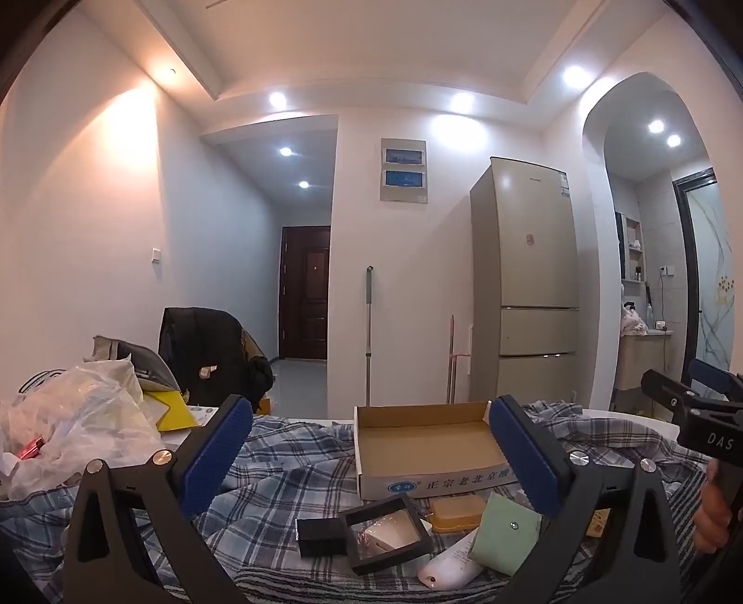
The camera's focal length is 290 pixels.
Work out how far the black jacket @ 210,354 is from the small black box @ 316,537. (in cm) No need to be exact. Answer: 137cm
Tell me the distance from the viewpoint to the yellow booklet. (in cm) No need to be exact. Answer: 37cm
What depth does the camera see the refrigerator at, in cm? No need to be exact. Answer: 130cm
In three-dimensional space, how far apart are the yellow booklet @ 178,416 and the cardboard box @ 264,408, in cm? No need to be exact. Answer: 197cm
